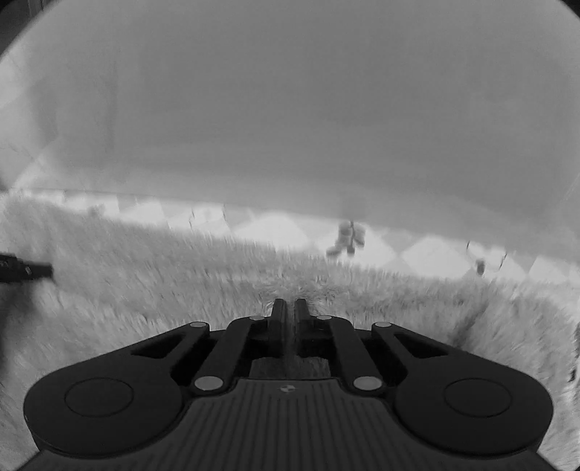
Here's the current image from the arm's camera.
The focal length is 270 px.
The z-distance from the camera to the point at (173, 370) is 0.059 m.
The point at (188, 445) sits 0.036 m from the camera.
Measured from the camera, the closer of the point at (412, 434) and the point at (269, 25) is the point at (412, 434).
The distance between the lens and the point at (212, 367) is 0.063 m.
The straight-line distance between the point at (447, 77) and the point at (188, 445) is 0.216 m.
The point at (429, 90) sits 0.136 m from the camera.
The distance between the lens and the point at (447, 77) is 0.123 m.
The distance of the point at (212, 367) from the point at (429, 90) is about 0.197 m.
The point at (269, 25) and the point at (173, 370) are 0.195 m apart.
